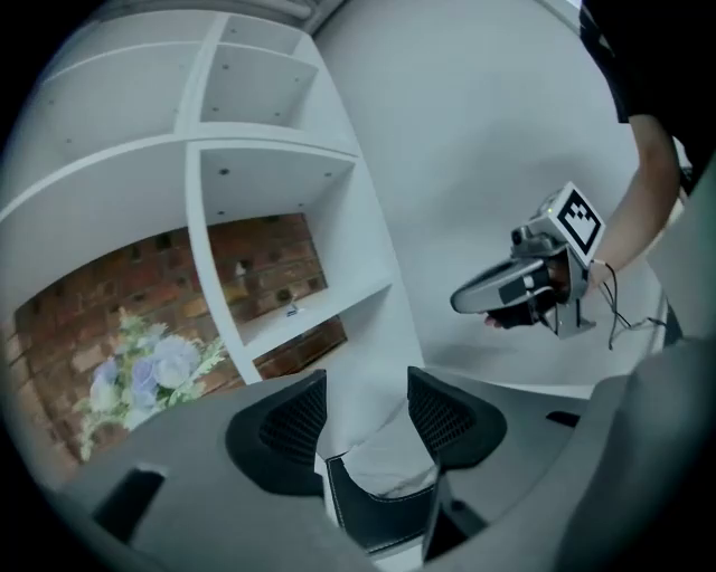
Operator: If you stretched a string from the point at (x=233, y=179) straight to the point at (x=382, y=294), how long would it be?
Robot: Approximately 32.7 cm.
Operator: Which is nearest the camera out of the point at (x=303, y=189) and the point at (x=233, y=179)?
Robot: The point at (x=233, y=179).
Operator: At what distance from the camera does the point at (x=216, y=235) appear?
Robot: Approximately 33.5 cm.
